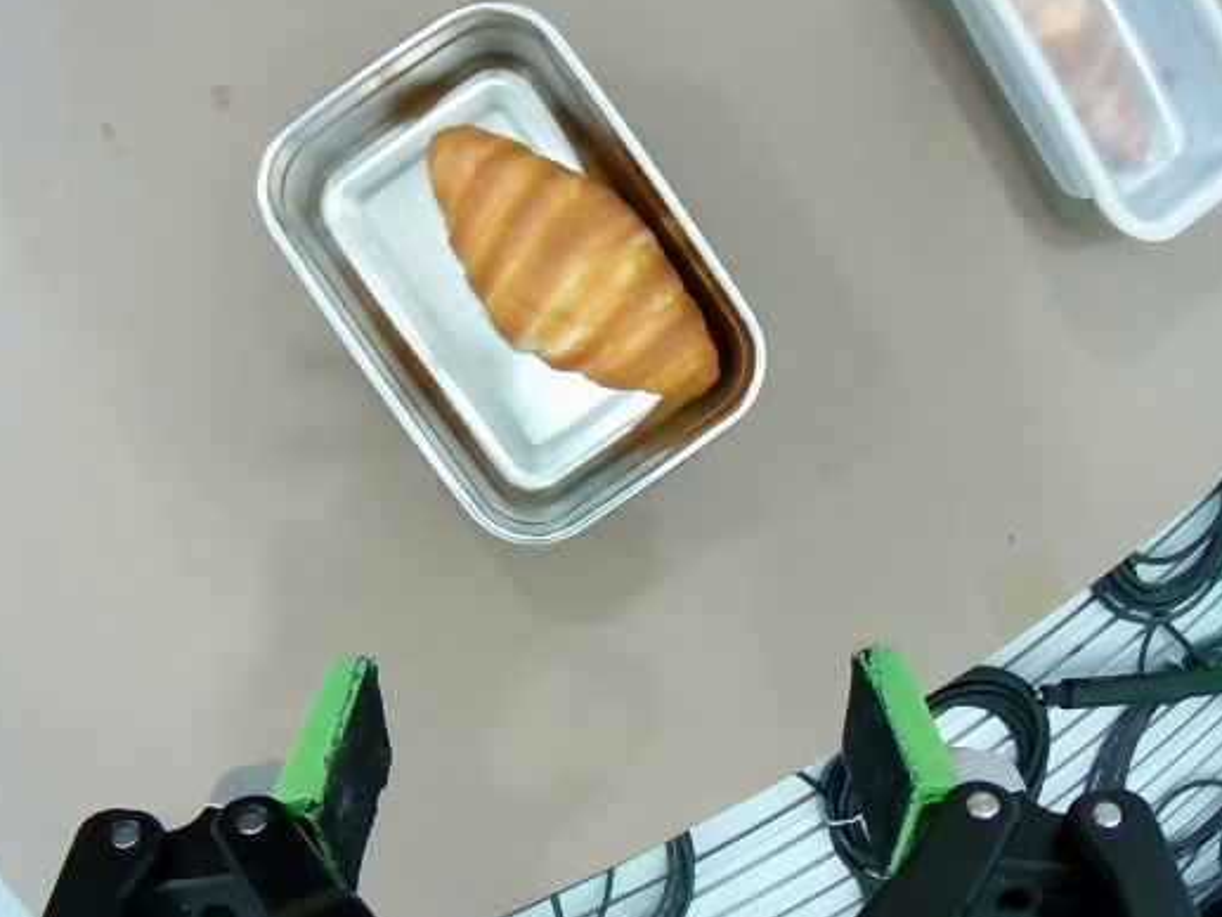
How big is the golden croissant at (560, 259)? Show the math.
Real size: about 12.0 cm
Edge pixels: (481, 131), (640, 388)
Size in the image = sqrt((640 - 481)^2 + (388 - 131)^2) = 302 px
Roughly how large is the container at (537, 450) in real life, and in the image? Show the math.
Real size: about 19.1 cm
Edge pixels: (367, 66), (656, 478)
Size in the image = sqrt((656 - 367)^2 + (478 - 66)^2) = 503 px
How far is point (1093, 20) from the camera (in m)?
0.305
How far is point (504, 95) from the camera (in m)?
0.341
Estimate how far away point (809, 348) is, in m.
0.366
